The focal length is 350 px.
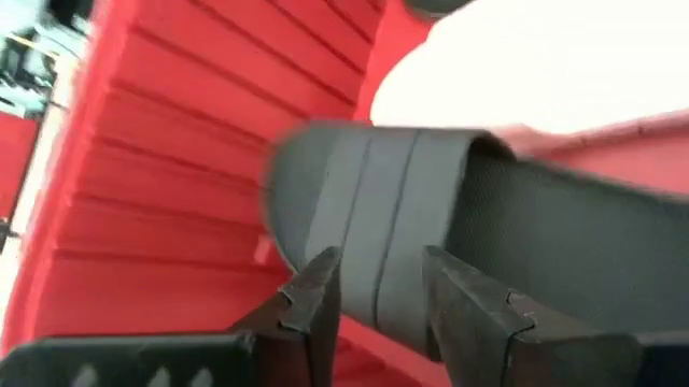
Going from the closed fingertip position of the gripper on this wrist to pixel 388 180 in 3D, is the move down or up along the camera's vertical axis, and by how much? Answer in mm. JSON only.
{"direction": "up", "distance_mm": 26}

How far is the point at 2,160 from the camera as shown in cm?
162.6

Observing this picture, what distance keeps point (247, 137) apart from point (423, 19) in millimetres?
172

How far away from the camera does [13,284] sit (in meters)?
0.172

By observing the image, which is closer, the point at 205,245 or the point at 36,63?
the point at 205,245

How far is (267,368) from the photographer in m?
0.039

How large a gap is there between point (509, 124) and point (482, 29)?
2.82 inches

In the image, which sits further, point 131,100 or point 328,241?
point 131,100

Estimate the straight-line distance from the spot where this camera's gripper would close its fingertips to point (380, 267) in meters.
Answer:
0.028

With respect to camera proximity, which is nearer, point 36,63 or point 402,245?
point 402,245

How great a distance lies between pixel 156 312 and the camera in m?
0.223

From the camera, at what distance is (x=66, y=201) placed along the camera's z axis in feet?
0.601

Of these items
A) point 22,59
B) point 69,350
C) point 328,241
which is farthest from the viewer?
point 22,59

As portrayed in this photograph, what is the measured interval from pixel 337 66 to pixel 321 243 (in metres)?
0.199

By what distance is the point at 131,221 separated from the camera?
8.18 inches

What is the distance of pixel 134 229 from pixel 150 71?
0.310 feet

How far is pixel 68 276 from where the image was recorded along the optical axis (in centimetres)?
18.7

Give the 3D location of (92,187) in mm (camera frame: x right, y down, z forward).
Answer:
(-141, -5, 190)

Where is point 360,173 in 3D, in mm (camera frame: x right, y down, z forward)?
(5, -10, 149)

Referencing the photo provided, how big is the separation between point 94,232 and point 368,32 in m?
0.266

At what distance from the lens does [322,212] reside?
15.8cm

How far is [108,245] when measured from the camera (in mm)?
200

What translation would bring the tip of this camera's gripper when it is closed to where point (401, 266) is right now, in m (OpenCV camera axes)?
(0.010, 0.007, 0.022)

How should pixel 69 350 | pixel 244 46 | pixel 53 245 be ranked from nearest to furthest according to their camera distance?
pixel 69 350
pixel 53 245
pixel 244 46

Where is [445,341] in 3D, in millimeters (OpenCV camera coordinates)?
(24, 36, 86)

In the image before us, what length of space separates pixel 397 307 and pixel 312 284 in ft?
0.210

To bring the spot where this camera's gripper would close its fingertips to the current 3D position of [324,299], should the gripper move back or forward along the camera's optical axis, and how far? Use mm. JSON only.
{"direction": "back", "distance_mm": 36}
